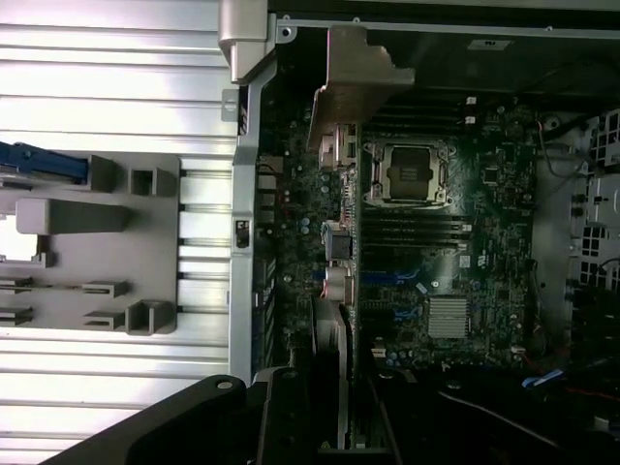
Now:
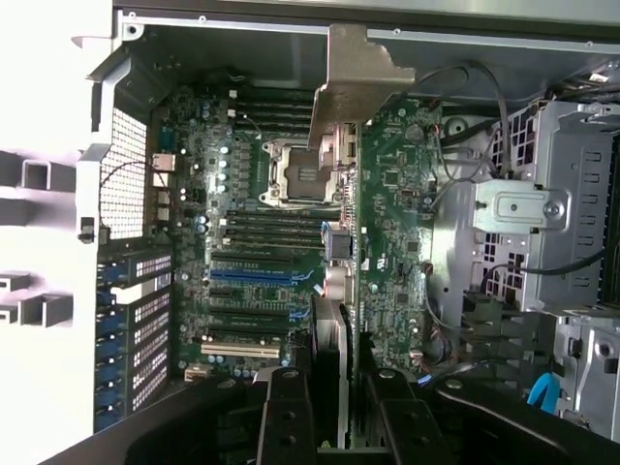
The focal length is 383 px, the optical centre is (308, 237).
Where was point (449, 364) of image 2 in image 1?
[555, 359]
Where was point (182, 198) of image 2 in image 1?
[286, 200]
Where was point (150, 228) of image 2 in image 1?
[258, 230]
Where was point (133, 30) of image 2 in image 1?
[286, 33]
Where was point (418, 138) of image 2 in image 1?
[518, 134]
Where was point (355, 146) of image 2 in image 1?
moved
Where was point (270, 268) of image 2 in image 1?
[373, 268]
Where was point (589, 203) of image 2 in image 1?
out of view
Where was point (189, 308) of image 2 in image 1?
[291, 310]
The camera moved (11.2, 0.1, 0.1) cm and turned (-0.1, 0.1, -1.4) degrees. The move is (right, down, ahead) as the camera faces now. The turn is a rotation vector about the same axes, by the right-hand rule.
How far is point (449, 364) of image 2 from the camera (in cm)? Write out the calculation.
Match in image 1: (555, 359)
Lens distortion: small
Without the rotation = (555, 359) rotated by (0.1, -0.1, 1.4) degrees = (551, 364)
Disparity in x = 551 - 449 = 102 px
Pixels from centre = 551 - 308 = 243 px
Depth = (focal length * move right - pixels from centre * move ahead) / disparity = (383 * 11.2 - 243 * 0.1) / 102 = (4289.6 - 24.3) / 102 = 4265.3 / 102 = 41.8 cm
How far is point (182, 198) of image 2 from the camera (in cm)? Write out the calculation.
Match in image 1: (286, 200)
Lens distortion: small
Without the rotation = (286, 200) rotated by (0.1, -0.1, 1.4) degrees = (286, 199)
Disparity in x = 286 - 182 = 104 px
Pixels from centre = 286 - 308 = -22 px
Depth = (focal length * move right - pixels from centre * move ahead) / disparity = (383 * 11.2 - (-22) * 0.1) / 104 = (4289.6 - (-2.2)) / 104 = 4291.8 / 104 = 41.3 cm
